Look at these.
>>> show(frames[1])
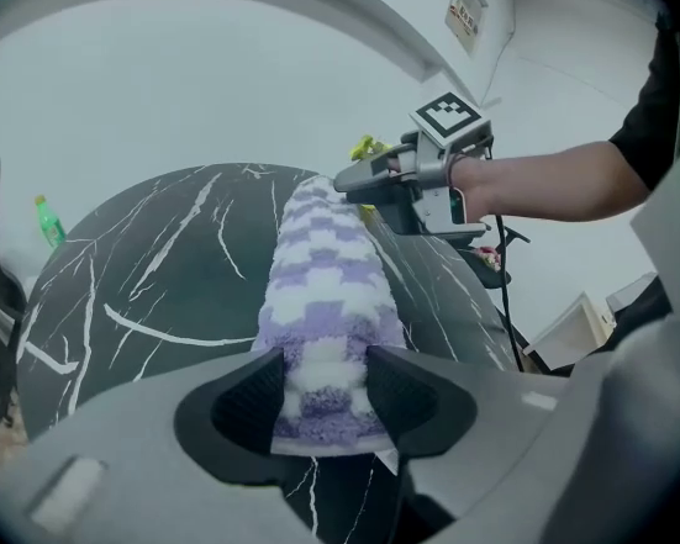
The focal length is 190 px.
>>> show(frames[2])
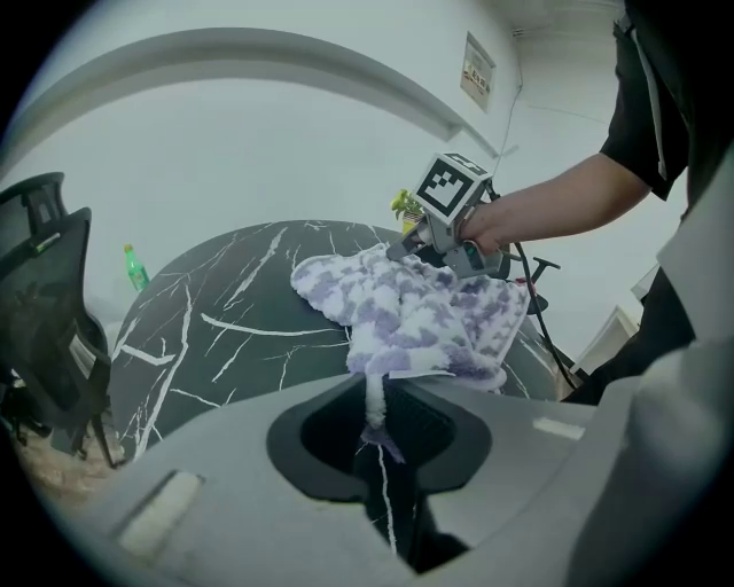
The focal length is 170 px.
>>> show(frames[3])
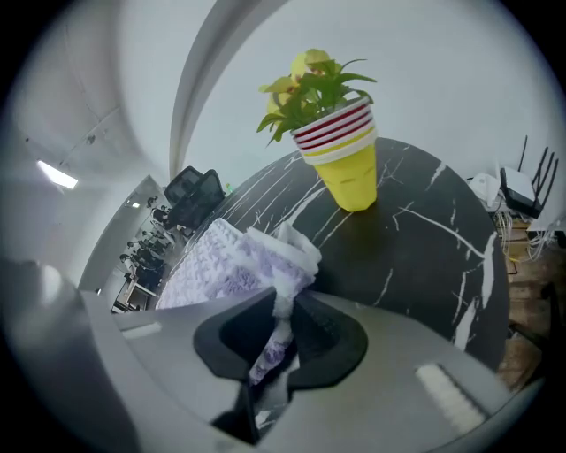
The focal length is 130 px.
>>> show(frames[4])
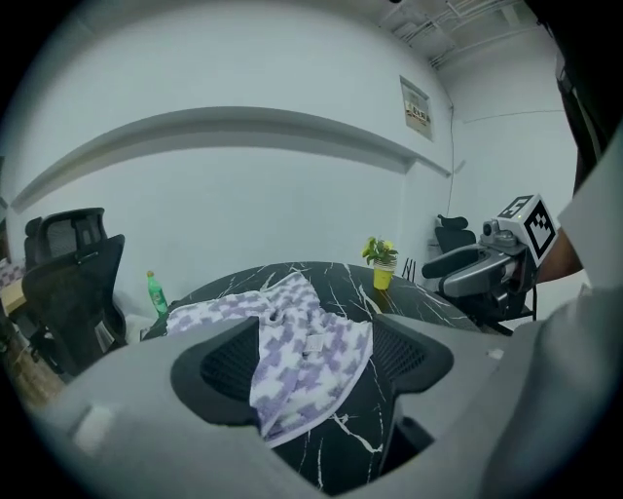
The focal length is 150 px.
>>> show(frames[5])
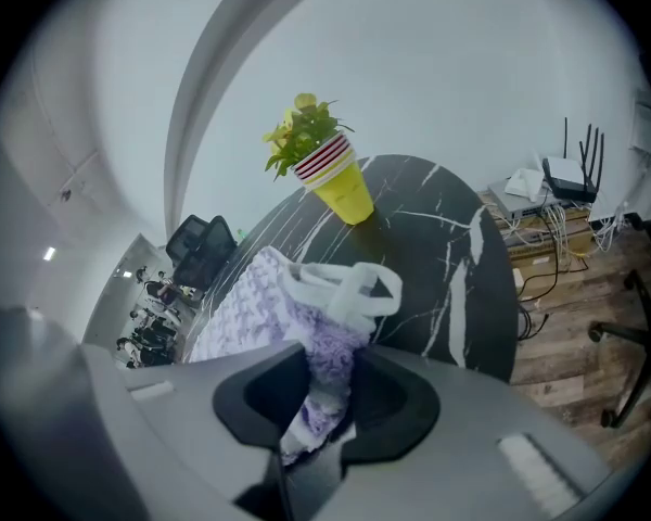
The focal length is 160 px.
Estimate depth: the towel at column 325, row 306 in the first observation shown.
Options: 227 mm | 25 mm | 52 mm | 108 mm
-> 108 mm
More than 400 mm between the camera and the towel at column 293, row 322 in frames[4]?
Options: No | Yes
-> No
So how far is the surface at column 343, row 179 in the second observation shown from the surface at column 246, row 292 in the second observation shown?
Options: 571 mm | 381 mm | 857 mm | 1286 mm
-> 857 mm
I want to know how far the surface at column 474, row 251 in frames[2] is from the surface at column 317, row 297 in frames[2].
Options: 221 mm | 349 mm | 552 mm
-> 221 mm
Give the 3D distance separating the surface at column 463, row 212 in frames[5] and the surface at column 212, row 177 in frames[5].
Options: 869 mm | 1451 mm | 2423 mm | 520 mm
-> 1451 mm
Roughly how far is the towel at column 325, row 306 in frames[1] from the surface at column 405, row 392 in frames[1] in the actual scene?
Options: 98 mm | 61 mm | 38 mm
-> 61 mm
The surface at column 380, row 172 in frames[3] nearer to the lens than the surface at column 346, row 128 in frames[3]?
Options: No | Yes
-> No
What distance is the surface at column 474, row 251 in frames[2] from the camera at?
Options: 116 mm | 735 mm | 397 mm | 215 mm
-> 215 mm
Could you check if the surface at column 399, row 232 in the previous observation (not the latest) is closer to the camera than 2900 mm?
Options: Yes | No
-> Yes
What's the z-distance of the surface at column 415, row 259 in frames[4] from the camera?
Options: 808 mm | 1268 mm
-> 1268 mm
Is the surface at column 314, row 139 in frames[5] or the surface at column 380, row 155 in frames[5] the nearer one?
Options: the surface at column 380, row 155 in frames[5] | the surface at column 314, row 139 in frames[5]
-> the surface at column 314, row 139 in frames[5]
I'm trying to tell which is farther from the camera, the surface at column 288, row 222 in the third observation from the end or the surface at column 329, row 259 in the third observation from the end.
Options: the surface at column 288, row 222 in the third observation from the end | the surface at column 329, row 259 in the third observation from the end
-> the surface at column 288, row 222 in the third observation from the end
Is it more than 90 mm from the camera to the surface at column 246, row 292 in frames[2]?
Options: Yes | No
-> Yes
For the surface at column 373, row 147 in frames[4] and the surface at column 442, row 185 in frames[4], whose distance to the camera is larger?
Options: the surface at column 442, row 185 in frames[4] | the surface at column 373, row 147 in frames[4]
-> the surface at column 442, row 185 in frames[4]
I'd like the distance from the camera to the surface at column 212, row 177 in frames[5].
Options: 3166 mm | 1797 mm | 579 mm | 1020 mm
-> 1020 mm
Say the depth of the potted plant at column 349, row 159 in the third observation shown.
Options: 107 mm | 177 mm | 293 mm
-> 107 mm
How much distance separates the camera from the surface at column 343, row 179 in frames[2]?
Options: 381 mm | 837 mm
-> 837 mm
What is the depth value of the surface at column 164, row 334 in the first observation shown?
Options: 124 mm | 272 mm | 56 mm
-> 124 mm
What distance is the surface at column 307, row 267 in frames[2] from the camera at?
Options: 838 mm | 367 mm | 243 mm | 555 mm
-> 243 mm
